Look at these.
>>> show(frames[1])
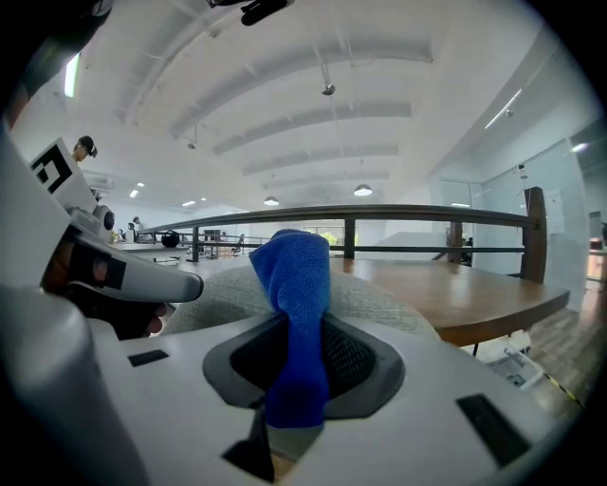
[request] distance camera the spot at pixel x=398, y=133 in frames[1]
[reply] Approximately 2.76 m
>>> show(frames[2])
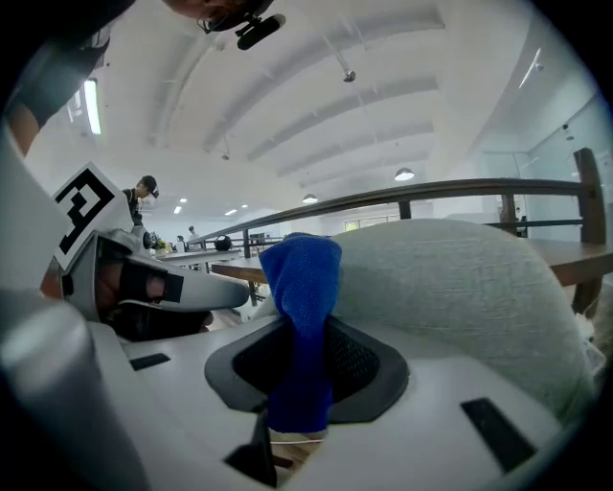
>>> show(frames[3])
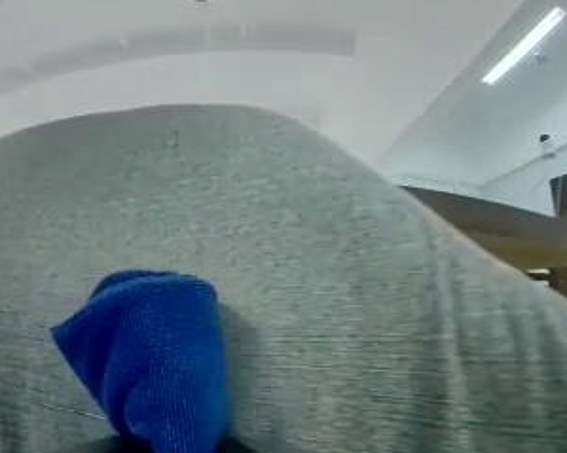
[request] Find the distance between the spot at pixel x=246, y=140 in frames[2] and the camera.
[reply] Approximately 3.34 m
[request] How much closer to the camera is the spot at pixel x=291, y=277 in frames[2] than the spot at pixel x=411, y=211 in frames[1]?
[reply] 0.54 m
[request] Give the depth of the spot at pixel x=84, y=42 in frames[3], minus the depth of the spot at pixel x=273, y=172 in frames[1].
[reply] -2.23 m
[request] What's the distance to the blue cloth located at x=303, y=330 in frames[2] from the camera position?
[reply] Approximately 0.09 m
